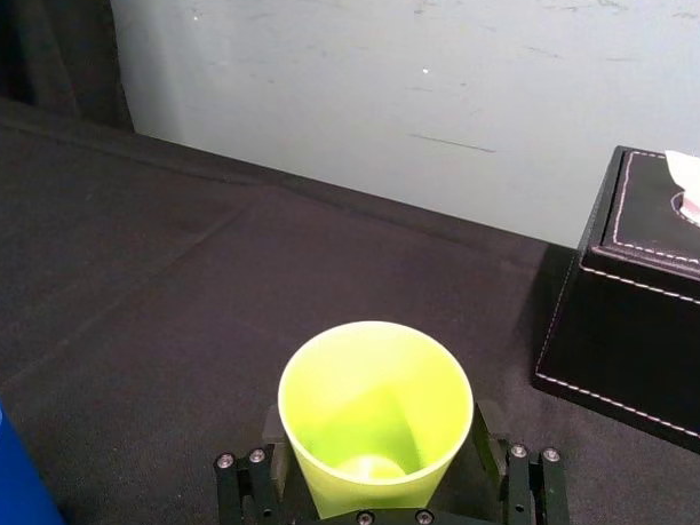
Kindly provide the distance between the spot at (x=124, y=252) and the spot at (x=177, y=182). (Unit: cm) about 11.1 centimeters
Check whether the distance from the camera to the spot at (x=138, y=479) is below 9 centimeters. no
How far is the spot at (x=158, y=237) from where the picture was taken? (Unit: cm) about 36.1 centimeters
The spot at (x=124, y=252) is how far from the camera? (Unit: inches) about 13.6 inches
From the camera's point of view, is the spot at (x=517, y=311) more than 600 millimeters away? no
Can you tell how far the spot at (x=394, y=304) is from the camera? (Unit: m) about 0.299 meters
